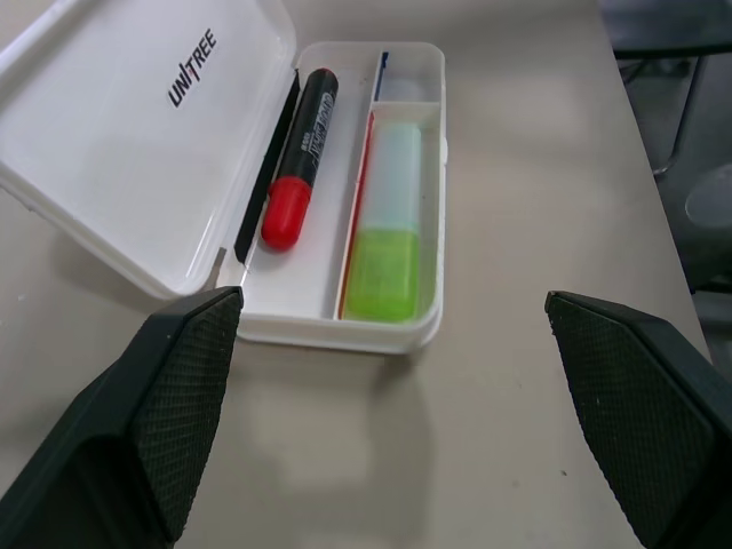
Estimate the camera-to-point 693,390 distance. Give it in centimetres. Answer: Depth: 6.1cm.
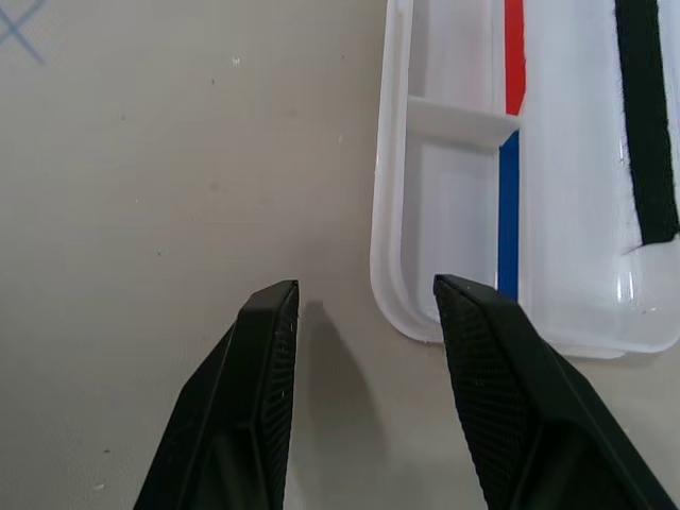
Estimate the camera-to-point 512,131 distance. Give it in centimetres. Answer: Depth: 13.1cm.
